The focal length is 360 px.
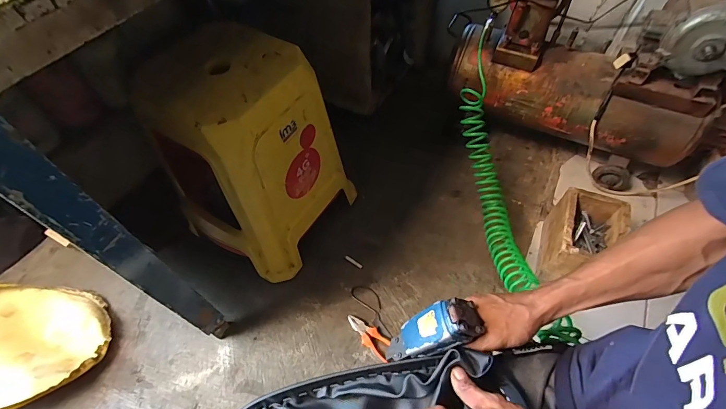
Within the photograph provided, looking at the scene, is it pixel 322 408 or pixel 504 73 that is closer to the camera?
pixel 322 408

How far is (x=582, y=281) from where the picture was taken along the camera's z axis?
0.405 meters

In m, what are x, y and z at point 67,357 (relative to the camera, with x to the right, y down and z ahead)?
(-0.658, 0.339, 0.797)

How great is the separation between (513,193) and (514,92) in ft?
0.972

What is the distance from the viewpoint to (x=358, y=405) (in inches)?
17.98

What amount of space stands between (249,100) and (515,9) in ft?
2.332

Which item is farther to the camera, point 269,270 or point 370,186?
point 370,186

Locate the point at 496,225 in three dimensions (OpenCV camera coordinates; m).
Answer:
(0.320, 0.050, 0.856)

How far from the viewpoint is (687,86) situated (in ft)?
2.818

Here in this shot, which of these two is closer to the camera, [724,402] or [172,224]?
[724,402]

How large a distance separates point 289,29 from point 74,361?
3.198ft

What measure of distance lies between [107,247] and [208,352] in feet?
1.496

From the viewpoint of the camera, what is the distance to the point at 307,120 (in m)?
0.733

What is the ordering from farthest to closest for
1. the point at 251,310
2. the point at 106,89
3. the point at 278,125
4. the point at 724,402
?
the point at 251,310, the point at 106,89, the point at 278,125, the point at 724,402

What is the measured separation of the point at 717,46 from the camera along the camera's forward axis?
734 millimetres

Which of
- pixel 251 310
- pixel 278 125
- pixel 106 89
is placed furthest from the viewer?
pixel 251 310

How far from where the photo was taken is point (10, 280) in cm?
91.8

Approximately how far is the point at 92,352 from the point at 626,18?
1590 millimetres

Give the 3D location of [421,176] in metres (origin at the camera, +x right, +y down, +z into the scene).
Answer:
(0.180, -0.088, 1.106)

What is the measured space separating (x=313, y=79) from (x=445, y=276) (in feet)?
1.908

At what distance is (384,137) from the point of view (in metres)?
1.210

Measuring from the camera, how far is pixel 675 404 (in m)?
0.284

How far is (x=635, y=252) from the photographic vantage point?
0.386 m
